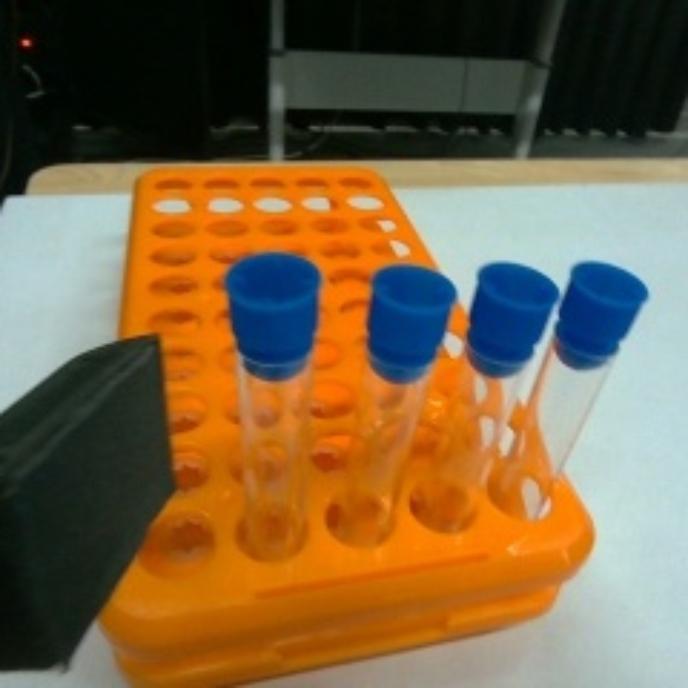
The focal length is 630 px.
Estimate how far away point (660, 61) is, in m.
2.399
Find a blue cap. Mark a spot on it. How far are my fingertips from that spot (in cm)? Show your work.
Where the fingertips would meet: pixel (434, 387), depth ≈ 11.4 cm
Blue cap: pixel (273, 279), depth ≈ 11.0 cm
Ahead = object depth − fingertip depth = 11.0 − 11.4 = -0.4 cm
Right of the fingertips ≈ -2.9 cm
Down from the fingertips ≈ -1.9 cm
Total distance = √(ahead² + right² + down²) = √((-0.4)² + (-2.9)² + (-1.9)²) = 3.5 cm
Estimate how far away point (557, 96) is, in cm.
236.8
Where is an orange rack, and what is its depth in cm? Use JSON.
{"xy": [219, 617], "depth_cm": 13.8}
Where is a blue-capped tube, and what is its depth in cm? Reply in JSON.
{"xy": [514, 293], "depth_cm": 12.3}
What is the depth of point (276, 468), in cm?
13.0
